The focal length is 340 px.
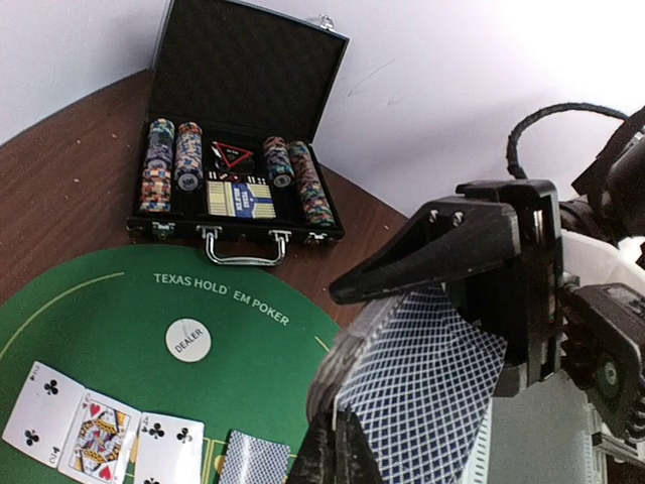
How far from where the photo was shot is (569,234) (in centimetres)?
12.4

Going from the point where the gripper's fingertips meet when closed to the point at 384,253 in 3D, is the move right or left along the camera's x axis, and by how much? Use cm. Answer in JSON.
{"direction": "right", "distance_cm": 2.3}

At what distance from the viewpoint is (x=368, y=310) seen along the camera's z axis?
12.0 centimetres

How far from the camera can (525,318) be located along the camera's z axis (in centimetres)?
12.9

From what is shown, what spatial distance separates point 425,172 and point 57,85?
0.691 m

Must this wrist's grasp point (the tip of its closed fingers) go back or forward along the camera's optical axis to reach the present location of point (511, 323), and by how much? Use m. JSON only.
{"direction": "forward", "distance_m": 0.044}

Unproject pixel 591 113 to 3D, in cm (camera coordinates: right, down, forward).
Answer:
(48.3, -25.9, 47.0)

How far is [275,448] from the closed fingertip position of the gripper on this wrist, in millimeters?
250

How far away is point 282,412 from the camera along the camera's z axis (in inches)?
12.68

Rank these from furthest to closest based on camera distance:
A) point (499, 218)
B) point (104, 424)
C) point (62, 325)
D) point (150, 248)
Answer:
point (150, 248) > point (62, 325) > point (104, 424) > point (499, 218)

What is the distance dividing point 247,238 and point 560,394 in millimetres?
681

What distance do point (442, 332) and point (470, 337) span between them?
0.016 meters

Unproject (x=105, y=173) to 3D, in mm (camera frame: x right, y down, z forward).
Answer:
(-313, -108, 388)

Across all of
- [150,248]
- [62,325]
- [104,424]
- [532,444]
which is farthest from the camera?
[532,444]

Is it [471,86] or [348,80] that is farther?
[348,80]

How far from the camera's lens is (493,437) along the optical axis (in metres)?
0.420

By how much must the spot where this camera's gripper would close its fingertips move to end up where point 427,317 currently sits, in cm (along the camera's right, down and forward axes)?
(3.7, -2.6, 3.7)

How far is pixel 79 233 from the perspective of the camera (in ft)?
1.065

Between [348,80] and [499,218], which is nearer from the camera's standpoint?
[499,218]

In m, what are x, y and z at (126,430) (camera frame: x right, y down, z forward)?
(-0.185, 0.159, 0.237)

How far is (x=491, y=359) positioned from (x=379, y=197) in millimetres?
575

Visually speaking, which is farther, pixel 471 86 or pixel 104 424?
pixel 471 86

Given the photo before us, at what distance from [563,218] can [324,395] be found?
0.496 feet

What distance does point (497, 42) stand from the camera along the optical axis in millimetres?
455

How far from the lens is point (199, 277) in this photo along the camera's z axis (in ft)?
1.219

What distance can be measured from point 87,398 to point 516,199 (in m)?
0.356

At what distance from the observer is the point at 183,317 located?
33.4 centimetres
